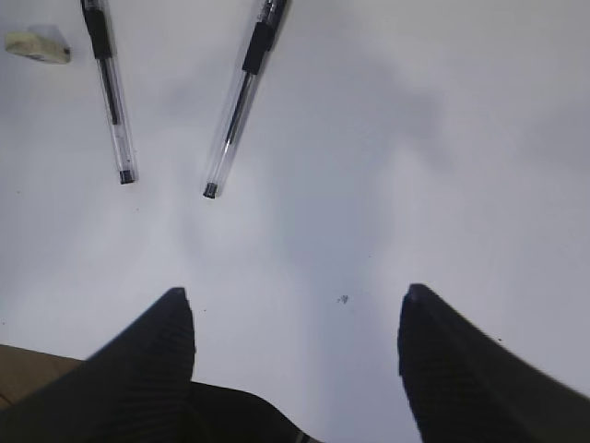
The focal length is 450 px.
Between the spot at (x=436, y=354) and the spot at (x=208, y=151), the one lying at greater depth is the spot at (x=208, y=151).
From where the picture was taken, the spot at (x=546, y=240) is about 26.3 cm away.
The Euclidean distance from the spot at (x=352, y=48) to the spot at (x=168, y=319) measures 22.0 cm.
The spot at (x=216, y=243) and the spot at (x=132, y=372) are 22.1 cm apart.
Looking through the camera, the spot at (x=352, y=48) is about 27.3 cm away.
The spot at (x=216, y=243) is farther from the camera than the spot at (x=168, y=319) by 20.1 cm.
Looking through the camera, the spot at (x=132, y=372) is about 8.0 cm away.
